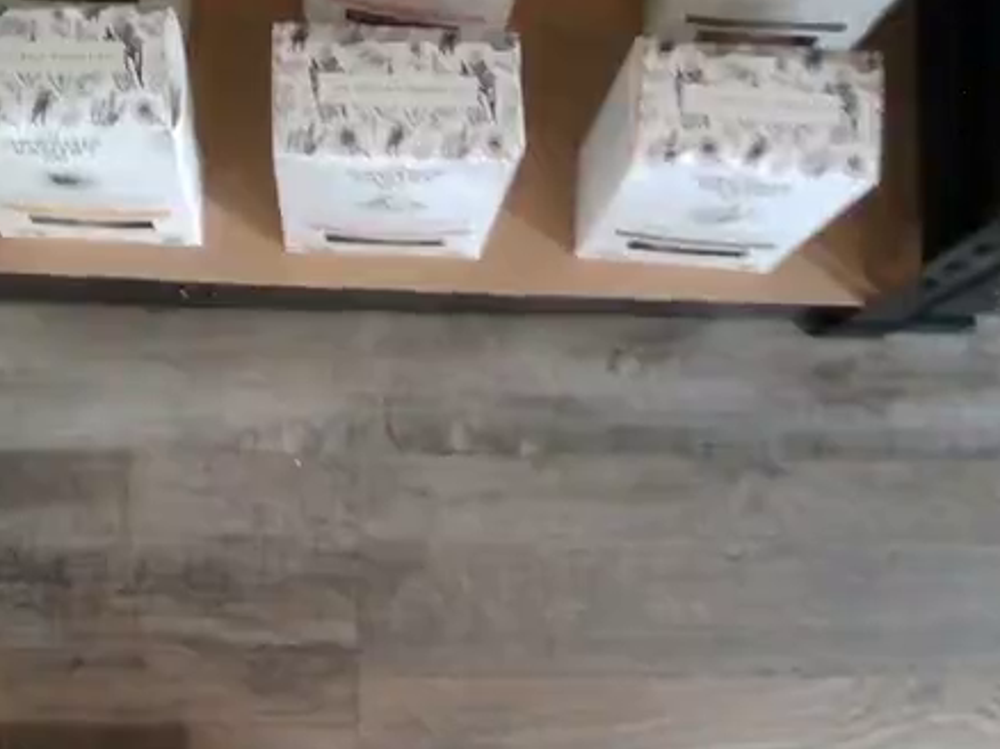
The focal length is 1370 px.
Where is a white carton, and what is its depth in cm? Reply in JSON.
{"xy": [396, 119], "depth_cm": 66.3}
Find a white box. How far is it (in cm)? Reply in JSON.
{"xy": [55, 108], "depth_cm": 65.5}
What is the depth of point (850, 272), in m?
0.855
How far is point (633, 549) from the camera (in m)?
0.902
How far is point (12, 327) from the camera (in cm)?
89.7
